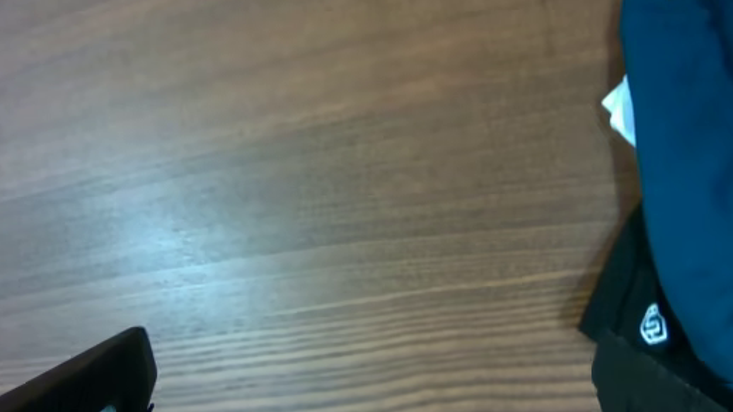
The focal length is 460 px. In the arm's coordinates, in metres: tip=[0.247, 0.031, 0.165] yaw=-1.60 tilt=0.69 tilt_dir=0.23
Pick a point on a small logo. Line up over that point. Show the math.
Small logo: at (650, 327)
Going straight down, the gripper lands at: (449, 314)
Error right in the picture ~ 0.101 m
Error up in the picture ~ -0.004 m
Picture right, in the arm's axes = (cos(yaw), sin(yaw)) = (cos(-1.60), sin(-1.60)) = (-0.029, -1.000)
Picture up, in the arm's axes = (-sin(yaw), cos(yaw)) = (1.000, -0.029)
Move = error right * picture right + error up * picture up = 0.101 * (-0.029, -1.000) + (-0.004) * (1.000, -0.029) = (-0.007, -0.101) m
New position = tip + move = (0.247, 0.031) + (-0.007, -0.101) = (0.240, -0.070) m
Distance to move = sqrt((-0.007)**2 + (-0.101)**2) = 0.101 m
Lined up before moving (within 0.02 m)? 0.101 >= 0.02, so no
